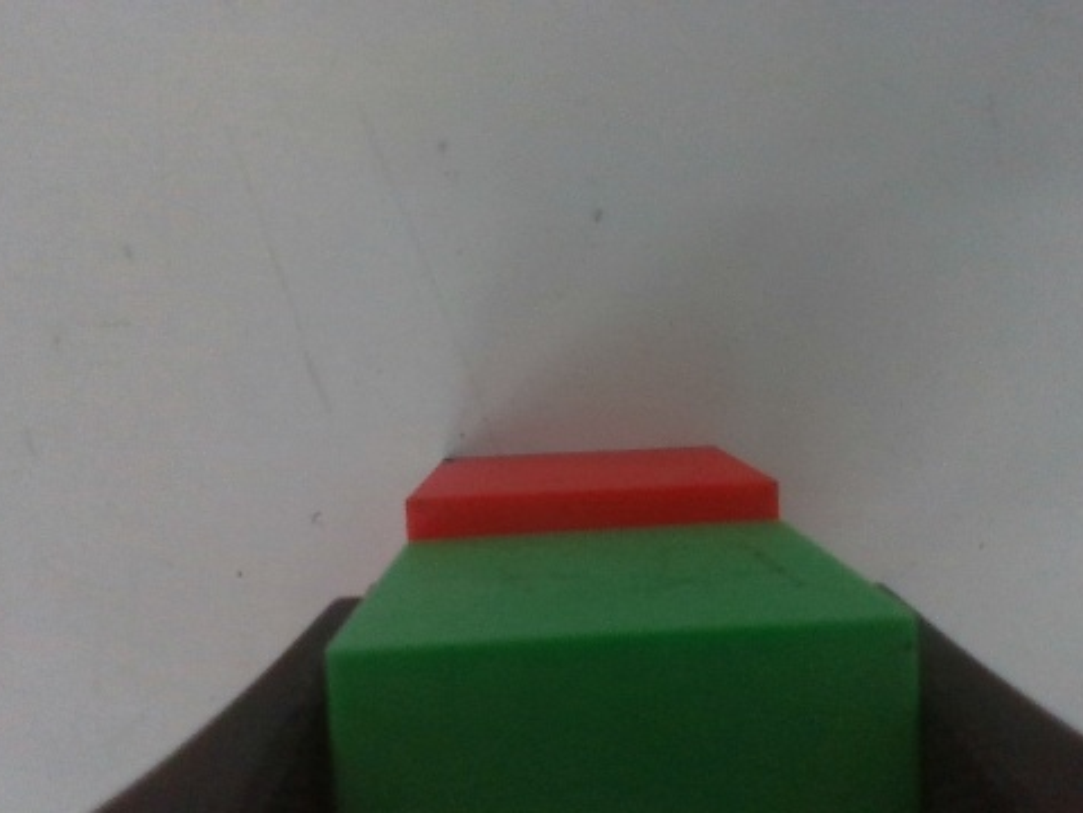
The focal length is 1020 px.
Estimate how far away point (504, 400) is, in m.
0.178
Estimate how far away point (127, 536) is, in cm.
17.9
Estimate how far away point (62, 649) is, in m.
0.180
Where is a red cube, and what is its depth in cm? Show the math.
Pixel: (594, 488)
Opposite edges: (407, 501), (772, 479)
Span in the image = sqrt((772 - 407)^2 + (501 - 479)^2) = 366 px
True span: about 5.6 cm
Depth = focal length * true span / span in the image = 1020 * 5.6 / 366 = 15.6 cm
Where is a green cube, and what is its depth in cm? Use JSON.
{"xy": [628, 665], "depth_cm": 8.6}
